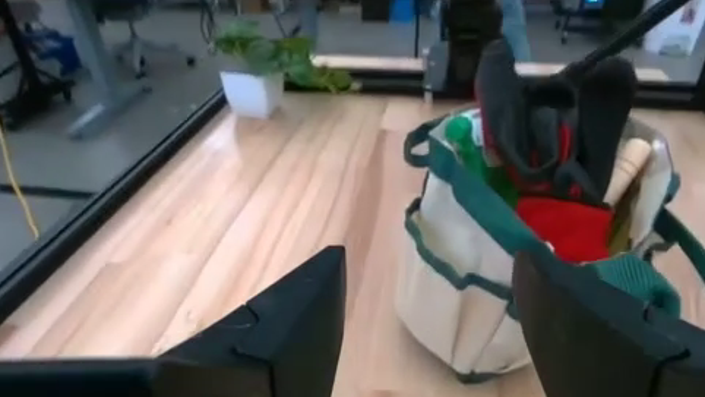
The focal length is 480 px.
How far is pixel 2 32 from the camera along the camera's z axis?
8.630 feet

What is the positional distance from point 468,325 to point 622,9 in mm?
3987

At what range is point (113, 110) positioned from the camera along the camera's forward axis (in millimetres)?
2869

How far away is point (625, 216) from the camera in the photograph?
28.6 centimetres

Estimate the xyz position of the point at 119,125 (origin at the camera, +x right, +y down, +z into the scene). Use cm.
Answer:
(-130.3, -41.2, 274.7)

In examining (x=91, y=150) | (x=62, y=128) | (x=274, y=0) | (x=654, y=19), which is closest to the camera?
(x=654, y=19)

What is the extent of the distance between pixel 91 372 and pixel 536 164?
0.277 m

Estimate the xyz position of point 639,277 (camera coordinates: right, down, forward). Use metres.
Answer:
(0.131, 0.036, 0.205)

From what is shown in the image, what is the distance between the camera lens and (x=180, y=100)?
3009 millimetres

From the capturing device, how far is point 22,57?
2.735m

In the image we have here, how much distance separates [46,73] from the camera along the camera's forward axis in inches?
116.75

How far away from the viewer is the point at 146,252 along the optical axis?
464 millimetres

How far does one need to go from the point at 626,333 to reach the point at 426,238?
0.728 ft

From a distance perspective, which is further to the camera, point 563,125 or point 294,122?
point 294,122

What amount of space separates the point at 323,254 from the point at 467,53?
0.651 metres

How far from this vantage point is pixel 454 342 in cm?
29.9

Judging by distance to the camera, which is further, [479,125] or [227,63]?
[227,63]

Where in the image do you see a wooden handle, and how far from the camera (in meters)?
[628,167], 0.300 meters
